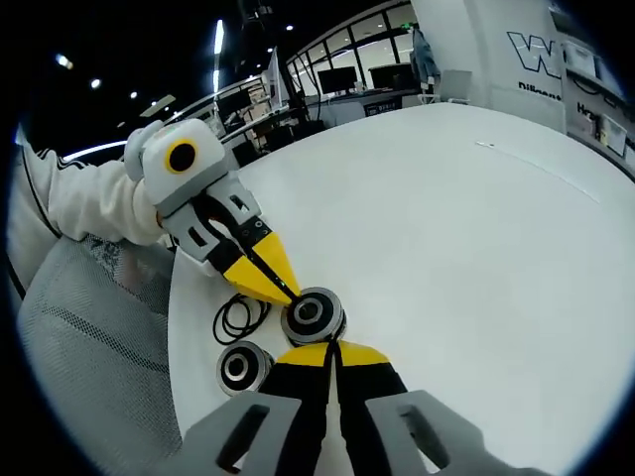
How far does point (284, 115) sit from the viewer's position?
2.100 ft

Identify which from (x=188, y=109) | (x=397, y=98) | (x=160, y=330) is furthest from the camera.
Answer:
(x=188, y=109)

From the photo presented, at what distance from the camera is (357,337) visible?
0.124 m

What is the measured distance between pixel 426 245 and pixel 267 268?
0.418 feet

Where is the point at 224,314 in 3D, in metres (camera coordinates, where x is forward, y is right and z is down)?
(0.164, -0.093, 0.064)

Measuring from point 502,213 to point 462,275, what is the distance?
0.101m

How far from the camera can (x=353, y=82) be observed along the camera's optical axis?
210.8cm

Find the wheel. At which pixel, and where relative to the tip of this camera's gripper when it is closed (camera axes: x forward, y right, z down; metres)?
(314,318), offset (-0.005, -0.013, -0.016)

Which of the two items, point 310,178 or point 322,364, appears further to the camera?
point 310,178

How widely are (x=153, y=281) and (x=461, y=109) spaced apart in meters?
1.044

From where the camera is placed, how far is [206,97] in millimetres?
3942

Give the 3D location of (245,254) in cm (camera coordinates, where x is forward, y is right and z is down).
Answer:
(14.4, -6.0, 0.8)

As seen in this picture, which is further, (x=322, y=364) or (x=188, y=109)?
(x=188, y=109)

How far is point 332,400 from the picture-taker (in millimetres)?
96

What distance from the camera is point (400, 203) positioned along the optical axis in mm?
215

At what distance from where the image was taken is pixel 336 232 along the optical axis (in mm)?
208

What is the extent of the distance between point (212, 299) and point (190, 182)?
0.121 m

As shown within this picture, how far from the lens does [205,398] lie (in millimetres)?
106
